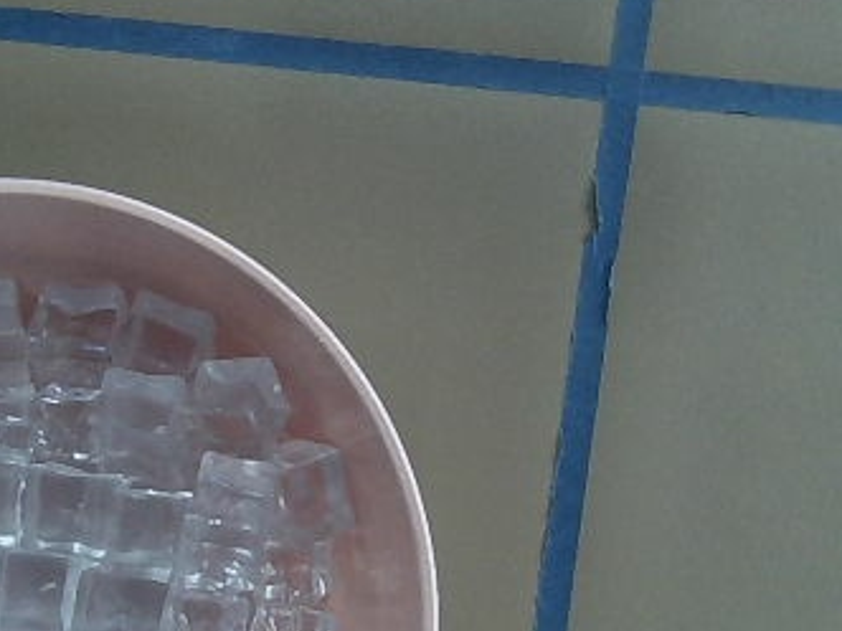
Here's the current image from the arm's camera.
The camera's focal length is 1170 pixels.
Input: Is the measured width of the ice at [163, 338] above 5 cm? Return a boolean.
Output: false
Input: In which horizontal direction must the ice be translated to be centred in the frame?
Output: right
